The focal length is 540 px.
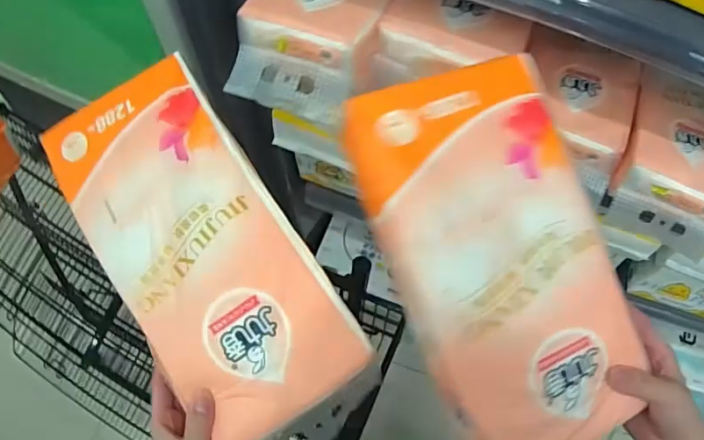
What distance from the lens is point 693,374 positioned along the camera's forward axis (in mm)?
1283

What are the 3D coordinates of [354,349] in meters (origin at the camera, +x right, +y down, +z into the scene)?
(0.000, 0.101, 0.414)

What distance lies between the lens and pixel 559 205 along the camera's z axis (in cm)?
38.6

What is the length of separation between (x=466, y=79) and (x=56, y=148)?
0.36m

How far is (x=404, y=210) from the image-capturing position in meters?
0.38

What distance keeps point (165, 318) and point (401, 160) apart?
21.6cm

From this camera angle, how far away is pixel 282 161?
102.6 centimetres

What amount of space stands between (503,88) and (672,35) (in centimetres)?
21.1

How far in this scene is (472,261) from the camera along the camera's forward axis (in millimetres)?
374

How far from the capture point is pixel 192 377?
0.39m

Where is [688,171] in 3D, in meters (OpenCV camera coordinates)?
(0.413, -0.055, 0.571)

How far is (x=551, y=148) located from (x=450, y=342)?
16.7 centimetres

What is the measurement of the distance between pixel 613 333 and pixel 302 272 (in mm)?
251

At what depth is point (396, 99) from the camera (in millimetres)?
389

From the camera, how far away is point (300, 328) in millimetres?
412

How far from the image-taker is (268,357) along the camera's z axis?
403 millimetres

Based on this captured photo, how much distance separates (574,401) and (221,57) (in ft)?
1.94

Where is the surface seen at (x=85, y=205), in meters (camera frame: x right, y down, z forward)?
(-0.224, -0.008, 0.412)
